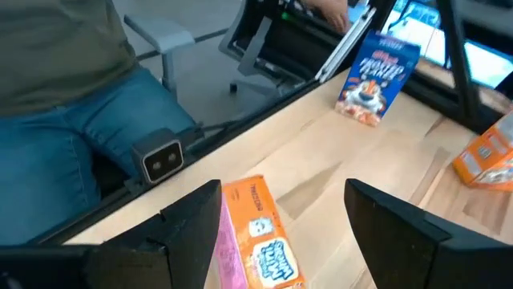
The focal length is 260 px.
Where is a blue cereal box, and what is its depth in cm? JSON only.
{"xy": [387, 57], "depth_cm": 33.8}
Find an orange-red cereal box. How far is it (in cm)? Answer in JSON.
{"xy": [257, 262], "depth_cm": 13.5}
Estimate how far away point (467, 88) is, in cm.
41.5
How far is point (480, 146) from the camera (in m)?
0.336
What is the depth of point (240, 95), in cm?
163.2
